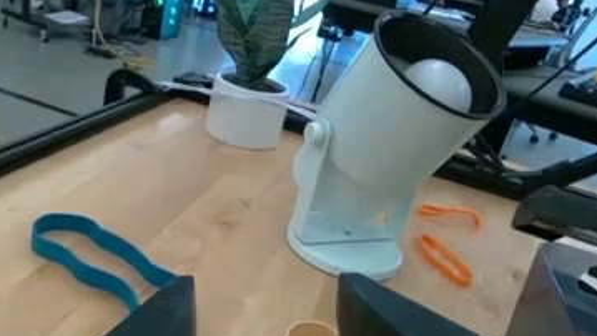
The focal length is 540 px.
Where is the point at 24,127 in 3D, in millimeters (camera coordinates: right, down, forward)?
(-1439, -219, 2659)

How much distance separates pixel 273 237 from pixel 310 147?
0.322 feet

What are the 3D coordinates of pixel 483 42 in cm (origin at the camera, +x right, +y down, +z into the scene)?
(19.2, -13.3, 61.7)

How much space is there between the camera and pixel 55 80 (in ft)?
11.288

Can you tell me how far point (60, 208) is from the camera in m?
0.428

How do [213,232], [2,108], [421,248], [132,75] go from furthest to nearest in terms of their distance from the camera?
[2,108] → [132,75] → [421,248] → [213,232]

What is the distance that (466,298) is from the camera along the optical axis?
18.69 inches

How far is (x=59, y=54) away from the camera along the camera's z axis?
156.88 inches

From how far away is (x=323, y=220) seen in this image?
47.4 centimetres

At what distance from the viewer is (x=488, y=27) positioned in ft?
2.002

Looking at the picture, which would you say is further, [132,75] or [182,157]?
[132,75]

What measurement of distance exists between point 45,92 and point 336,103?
3.232m

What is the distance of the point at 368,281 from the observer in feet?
0.334

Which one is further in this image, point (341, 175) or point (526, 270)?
point (526, 270)

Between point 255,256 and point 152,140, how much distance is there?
0.810ft

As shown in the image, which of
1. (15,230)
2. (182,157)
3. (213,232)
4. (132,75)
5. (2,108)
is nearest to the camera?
(15,230)

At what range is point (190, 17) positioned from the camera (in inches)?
208.28

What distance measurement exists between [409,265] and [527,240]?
19.0 cm

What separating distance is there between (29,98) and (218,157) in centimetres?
285.7

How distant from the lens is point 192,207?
0.492 metres

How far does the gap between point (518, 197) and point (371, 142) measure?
414mm

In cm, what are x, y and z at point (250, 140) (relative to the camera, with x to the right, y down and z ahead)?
(-6.2, -3.3, 66.7)
